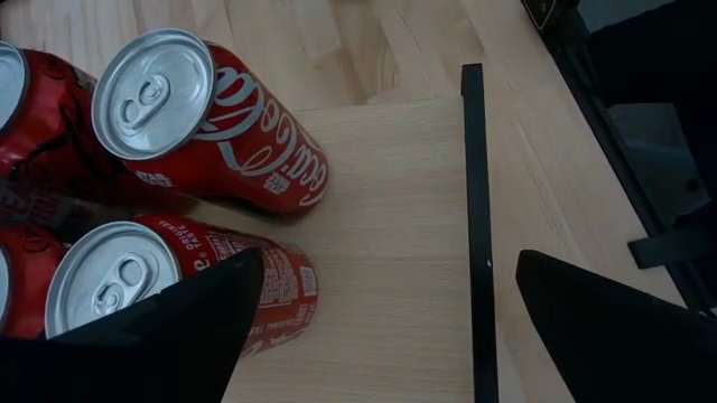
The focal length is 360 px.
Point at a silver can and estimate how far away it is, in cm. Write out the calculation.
Position in the image: (118, 268)
Edges: (48, 295), (165, 243)
Span in pixels = sqrt((165 - 48)**2 + (295 - 243)**2) = 128 px
Physical span ~ 4.5 cm
Distance from the camera = focal length * physical span / span in pixels = 360 * 4.5 / 128 = 12.7 cm
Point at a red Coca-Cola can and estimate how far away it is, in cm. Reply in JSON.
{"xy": [193, 122], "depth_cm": 12.6}
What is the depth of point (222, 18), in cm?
48.9
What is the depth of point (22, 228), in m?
0.147
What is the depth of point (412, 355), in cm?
20.8
